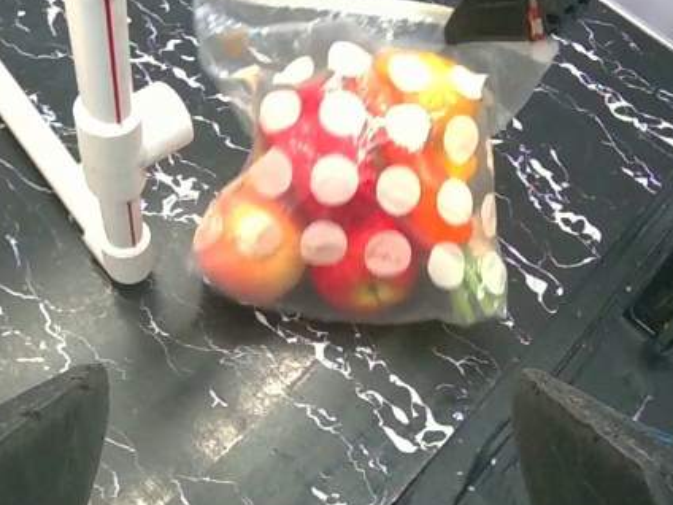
The distance between the camera and pixel <629, 202> comes out to 61.9 cm.
Checking pixel <407, 370> against pixel <43, 474>, the one with less depth is pixel <43, 474>.
Seen from the camera, pixel <70, 269> lies at a depth of 48.9 cm.
The depth of pixel <149, 343> is 47.1 cm.
Taking depth into account, pixel <124, 445> and pixel <43, 474> are 34.2 cm apart.
Seen from the camera, of pixel <542, 269> and pixel <124, 445> the further one is pixel <542, 269>.
A straight line from pixel <542, 269> to pixel <70, 269> would be 36.7 cm long.
